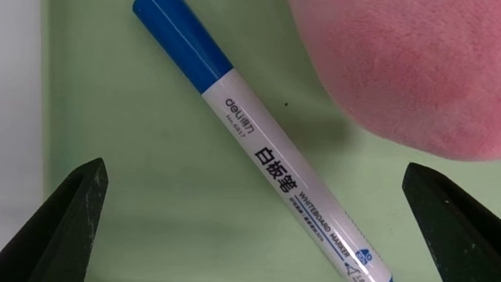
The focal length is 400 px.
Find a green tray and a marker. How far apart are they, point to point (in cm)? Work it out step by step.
Green tray: pixel (205, 251), depth ≈ 16.7 cm
Marker: pixel (161, 9), depth ≈ 13.4 cm
Difference in the image plane ≈ 8.8 cm
Depth difference = 16.7 − 13.4 = 3.3 cm
Total distance = √(difference in the image plane² + depth difference²) = √(8.8² + 3.3²) = 9.4 cm
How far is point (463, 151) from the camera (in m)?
0.10
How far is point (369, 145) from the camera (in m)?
0.16
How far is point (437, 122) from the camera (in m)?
0.10
